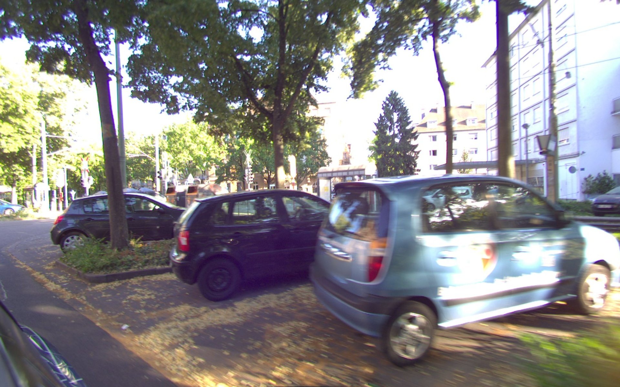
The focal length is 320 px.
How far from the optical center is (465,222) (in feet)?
9.90

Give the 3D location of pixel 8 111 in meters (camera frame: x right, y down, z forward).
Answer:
(-24.39, -6.45, 26.50)

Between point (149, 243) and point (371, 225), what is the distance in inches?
266

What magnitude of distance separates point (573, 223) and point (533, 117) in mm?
38402

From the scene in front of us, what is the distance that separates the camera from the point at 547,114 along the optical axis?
31220mm

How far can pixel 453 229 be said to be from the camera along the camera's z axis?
2.95m

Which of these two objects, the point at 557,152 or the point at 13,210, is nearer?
the point at 13,210

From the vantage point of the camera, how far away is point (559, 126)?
2929 centimetres

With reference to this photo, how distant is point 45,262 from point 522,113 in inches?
1700

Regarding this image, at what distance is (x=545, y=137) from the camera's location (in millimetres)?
31714

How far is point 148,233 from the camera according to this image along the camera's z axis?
27.8 feet

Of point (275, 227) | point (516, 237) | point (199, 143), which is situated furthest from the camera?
point (199, 143)

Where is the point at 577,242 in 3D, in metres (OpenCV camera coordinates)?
(2.67, 0.48, 3.15)

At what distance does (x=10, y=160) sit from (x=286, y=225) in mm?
40790

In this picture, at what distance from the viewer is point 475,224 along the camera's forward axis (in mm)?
3007

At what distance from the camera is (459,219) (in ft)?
9.98

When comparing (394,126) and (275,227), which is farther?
(394,126)

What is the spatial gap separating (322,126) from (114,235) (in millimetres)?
6949

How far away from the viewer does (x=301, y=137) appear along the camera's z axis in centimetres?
1084

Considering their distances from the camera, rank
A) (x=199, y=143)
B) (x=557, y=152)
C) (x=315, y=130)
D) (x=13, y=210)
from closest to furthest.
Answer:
(x=315, y=130) < (x=13, y=210) < (x=557, y=152) < (x=199, y=143)

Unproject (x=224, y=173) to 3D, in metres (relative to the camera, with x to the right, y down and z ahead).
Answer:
(-14.76, -3.30, 58.96)

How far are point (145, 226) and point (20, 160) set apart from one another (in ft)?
113

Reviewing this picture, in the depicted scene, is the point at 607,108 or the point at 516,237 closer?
the point at 516,237
